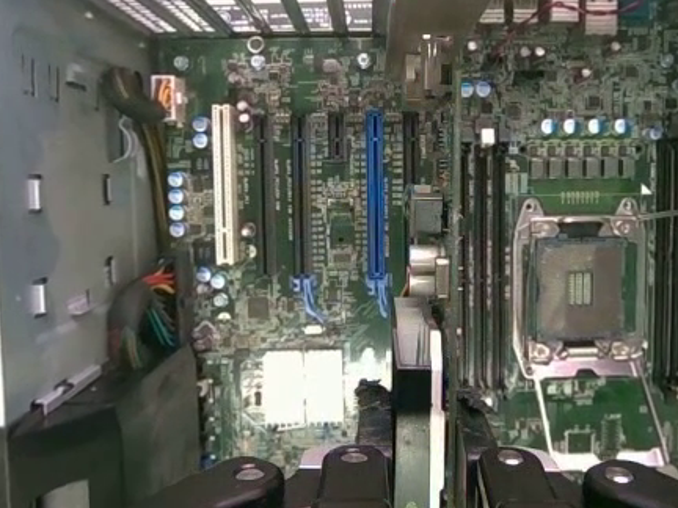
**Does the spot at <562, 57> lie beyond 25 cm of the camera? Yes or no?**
Yes.

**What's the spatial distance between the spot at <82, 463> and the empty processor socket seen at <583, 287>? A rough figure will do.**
About 26 cm.

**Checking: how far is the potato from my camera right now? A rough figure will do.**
There isn't a potato in this view.

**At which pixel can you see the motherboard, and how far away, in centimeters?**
<330, 303>, 35 cm

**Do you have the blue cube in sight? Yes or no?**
No.

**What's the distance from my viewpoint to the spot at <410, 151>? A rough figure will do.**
About 34 cm.

